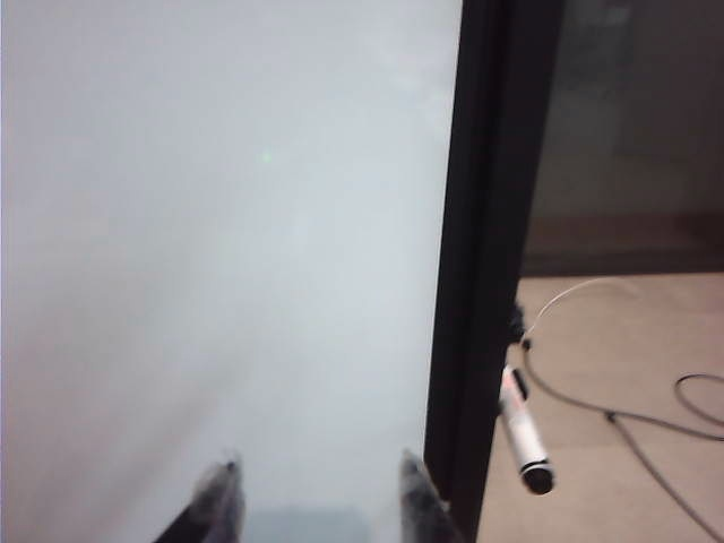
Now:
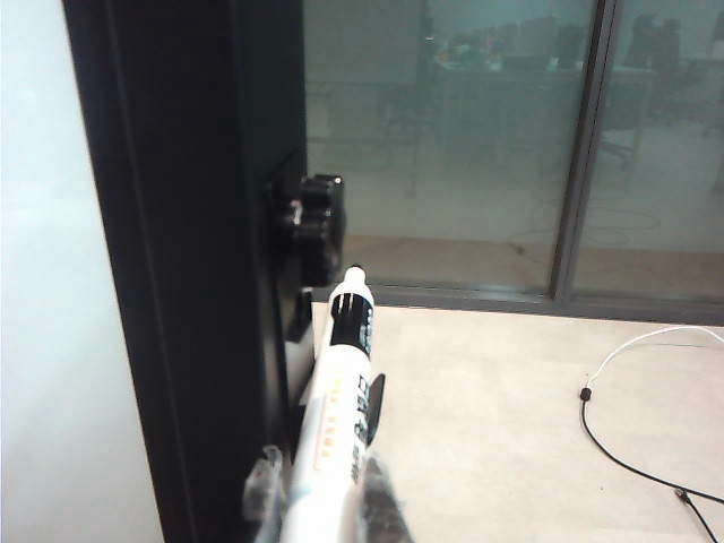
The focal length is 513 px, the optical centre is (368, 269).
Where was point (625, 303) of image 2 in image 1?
[551, 263]
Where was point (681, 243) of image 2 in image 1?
[594, 208]
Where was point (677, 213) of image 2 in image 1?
[589, 183]
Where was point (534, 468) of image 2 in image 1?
hidden
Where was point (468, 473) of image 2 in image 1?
hidden
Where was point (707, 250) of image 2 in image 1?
[615, 212]
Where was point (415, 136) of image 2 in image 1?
hidden
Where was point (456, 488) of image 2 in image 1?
hidden
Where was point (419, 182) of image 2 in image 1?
hidden
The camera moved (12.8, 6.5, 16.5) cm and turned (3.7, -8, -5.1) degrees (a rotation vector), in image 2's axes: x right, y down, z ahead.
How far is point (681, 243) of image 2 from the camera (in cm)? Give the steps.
In image 1: (594, 208)
Lens distortion: small
Corrected for the turn = (594, 208) rotated by (-3.7, 8, 5.1) degrees = (688, 263)
Disparity in y = 263 - 243 = 20 px
Pixels from centre = 263 - 269 = -6 px
Depth = (focal length × move down - pixels from centre × move ahead) / disparity = (513 × 6.5 - (-6) × 16.5) / 20 = (3334.5 - (-99)) / 20 = 3433.5 / 20 = 171.7 cm
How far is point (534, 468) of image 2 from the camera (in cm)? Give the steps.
In image 1: hidden, so can't triangulate
Estimated depth ≈ 117.7 cm
